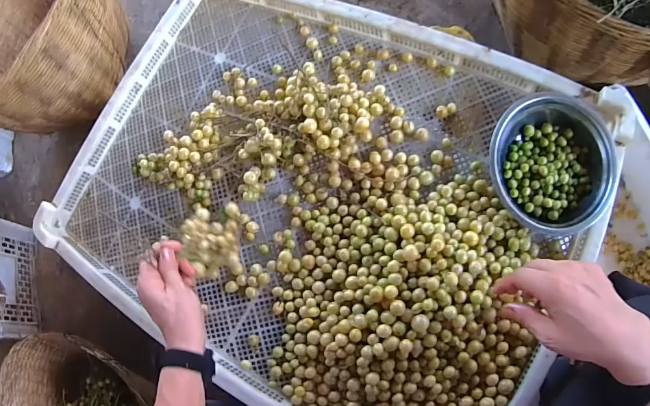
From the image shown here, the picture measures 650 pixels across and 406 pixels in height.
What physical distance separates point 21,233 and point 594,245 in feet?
4.482

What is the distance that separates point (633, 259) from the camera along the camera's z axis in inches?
27.99

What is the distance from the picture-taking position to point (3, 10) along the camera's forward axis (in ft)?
3.186

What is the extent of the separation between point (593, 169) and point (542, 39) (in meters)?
0.270

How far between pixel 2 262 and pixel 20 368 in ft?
1.048

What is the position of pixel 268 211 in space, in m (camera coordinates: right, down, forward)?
(-0.082, 0.012, 0.618)

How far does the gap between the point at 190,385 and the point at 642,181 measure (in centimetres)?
93.6

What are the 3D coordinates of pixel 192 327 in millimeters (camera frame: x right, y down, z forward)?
(-136, 136, 421)

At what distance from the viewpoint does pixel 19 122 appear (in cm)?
84.1

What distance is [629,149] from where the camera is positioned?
0.729 meters

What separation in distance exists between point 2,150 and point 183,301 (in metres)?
1.237

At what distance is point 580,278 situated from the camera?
1.018 feet

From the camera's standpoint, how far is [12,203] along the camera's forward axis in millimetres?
1127

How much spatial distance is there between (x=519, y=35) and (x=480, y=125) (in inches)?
10.92

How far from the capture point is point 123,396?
806mm

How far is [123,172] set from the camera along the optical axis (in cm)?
67.4

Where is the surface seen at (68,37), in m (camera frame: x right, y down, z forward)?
(-0.568, -0.355, 0.756)

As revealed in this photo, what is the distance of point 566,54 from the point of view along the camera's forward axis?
2.059 feet
